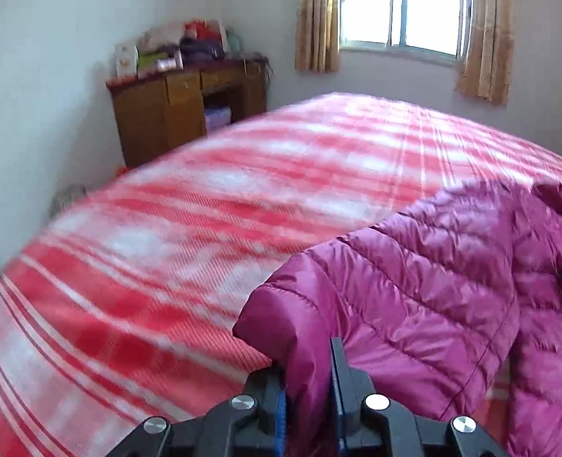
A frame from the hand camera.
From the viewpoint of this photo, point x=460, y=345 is 5 inches away.
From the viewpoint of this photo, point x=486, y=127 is 40 inches away.
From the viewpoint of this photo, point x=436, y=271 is 7 inches away.
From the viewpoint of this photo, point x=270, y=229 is 11 inches away.
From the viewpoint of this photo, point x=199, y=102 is 66 inches away.
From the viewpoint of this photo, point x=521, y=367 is 5 inches away.
